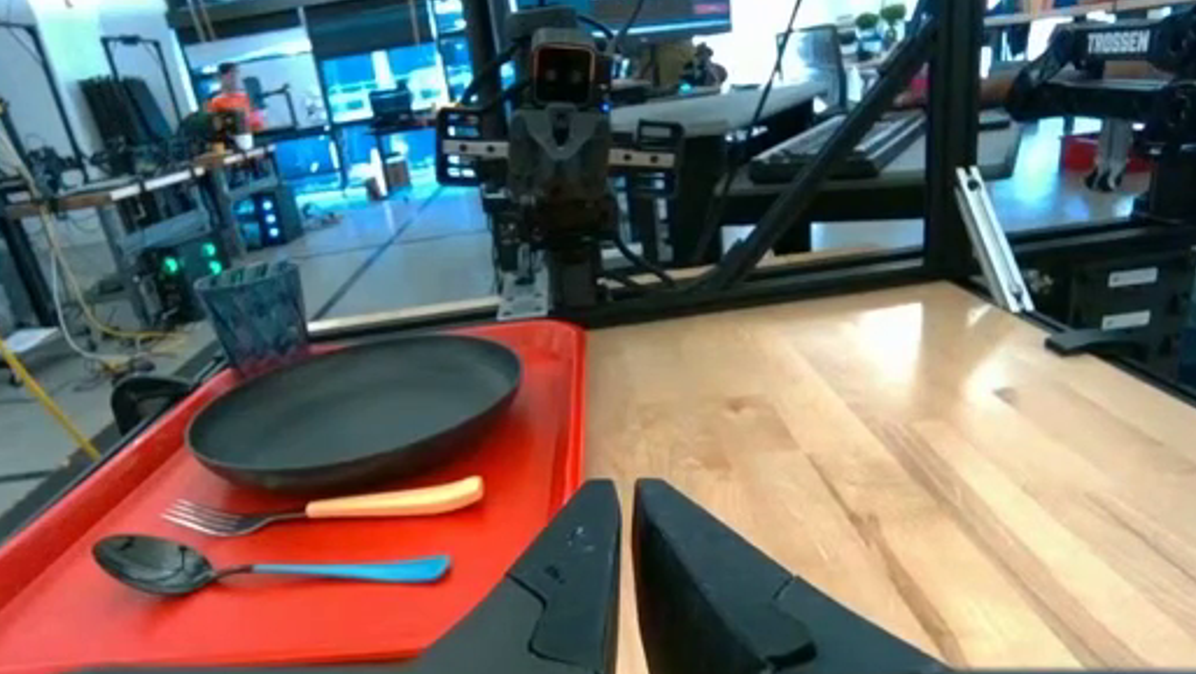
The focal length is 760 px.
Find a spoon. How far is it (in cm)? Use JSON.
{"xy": [157, 565], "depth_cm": 41.7}
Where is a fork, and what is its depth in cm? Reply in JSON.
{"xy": [451, 495], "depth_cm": 46.0}
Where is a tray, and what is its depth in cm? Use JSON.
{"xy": [38, 619], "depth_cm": 42.6}
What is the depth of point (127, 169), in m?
4.283
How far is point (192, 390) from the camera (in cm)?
69.0
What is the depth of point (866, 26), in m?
4.129
